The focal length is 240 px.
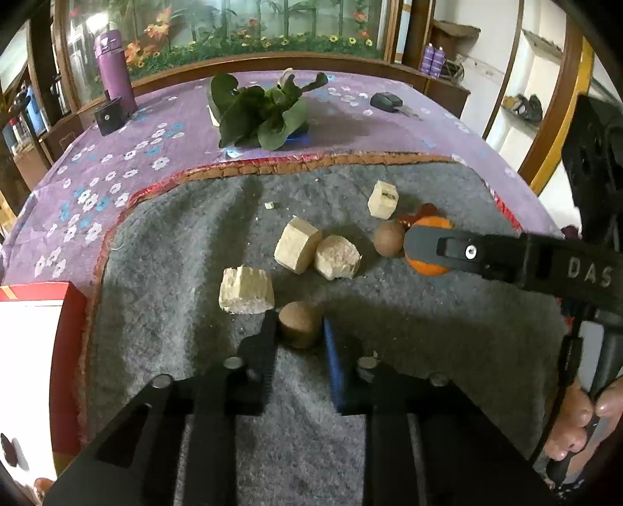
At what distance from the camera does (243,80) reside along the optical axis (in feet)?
1.399

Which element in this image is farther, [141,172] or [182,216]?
[141,172]

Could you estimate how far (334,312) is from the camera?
0.430 feet

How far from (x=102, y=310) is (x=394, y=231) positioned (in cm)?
19.7

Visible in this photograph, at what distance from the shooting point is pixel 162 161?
0.755 feet

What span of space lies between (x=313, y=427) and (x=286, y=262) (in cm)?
8.8

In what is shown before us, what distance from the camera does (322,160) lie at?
209 mm

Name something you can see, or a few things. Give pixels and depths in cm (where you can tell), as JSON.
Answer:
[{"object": "grey mat", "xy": [428, 331], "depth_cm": 12.5}, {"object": "red box", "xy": [58, 350]}, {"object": "orange", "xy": [426, 267]}, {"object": "small brown fruit", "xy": [299, 324], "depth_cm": 10.7}]

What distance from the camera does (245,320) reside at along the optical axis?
12.6cm

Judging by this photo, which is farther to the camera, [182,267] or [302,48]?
[302,48]

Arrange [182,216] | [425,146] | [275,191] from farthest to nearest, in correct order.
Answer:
[425,146]
[275,191]
[182,216]

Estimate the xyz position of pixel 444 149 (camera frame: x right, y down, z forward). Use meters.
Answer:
(0.208, -0.153, 0.276)

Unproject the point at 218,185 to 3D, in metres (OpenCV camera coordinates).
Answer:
(-0.066, -0.057, 0.181)

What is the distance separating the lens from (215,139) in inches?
10.03

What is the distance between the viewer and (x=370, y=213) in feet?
0.586

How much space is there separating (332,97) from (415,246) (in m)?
0.379

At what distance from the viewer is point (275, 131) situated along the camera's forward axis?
0.735 feet

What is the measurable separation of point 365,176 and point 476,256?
5.48 inches
